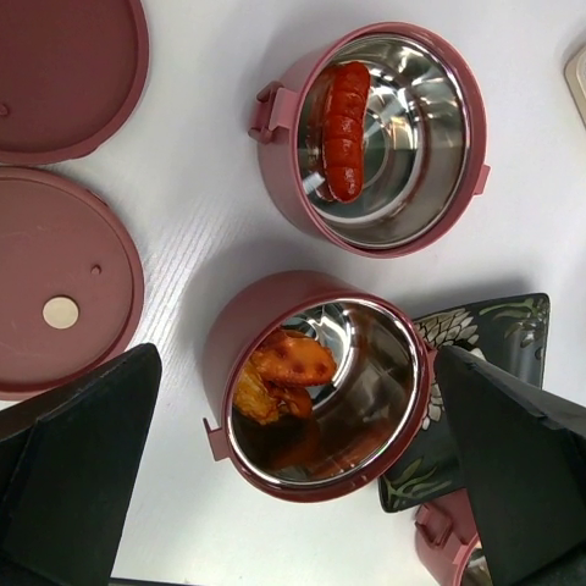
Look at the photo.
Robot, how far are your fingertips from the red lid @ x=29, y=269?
0.226 m
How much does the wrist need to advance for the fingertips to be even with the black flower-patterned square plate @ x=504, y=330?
0.184 m
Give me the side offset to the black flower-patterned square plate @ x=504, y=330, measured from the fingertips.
Right by 0.186 m
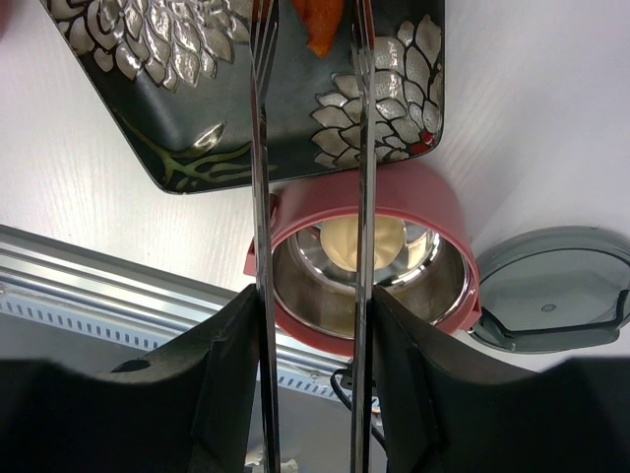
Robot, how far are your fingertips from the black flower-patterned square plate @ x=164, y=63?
0.166 m
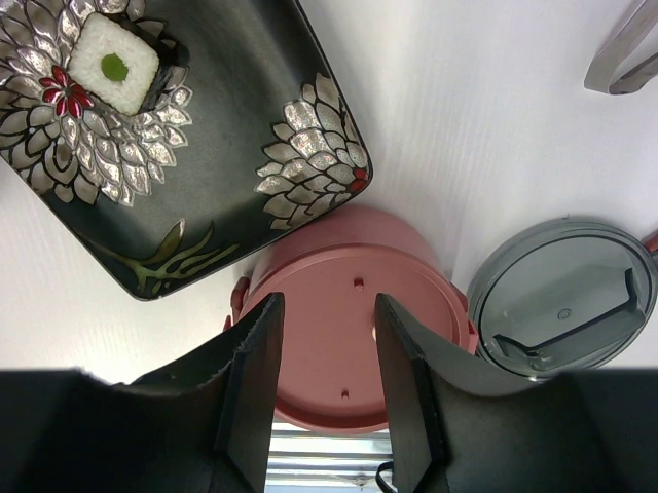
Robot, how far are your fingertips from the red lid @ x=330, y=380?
0.139 m
